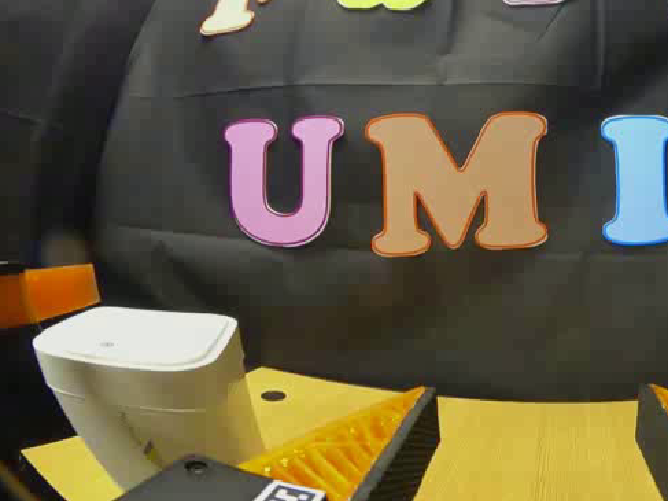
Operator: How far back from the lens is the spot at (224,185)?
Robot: Approximately 101.4 centimeters.
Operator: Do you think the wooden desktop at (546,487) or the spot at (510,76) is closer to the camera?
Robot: The wooden desktop at (546,487), by the look of it.
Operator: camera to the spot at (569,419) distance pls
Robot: Roughly 61.6 centimeters.
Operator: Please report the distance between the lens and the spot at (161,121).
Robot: It's roughly 101.6 centimeters from the lens.
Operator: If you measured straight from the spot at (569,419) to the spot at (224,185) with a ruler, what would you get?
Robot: Roughly 87.4 centimeters in a straight line.
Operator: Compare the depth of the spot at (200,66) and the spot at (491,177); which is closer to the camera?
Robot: That's the spot at (491,177).
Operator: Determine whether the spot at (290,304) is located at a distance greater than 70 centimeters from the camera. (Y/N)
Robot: Y
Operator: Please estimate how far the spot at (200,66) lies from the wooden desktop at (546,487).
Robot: About 116.2 centimeters.
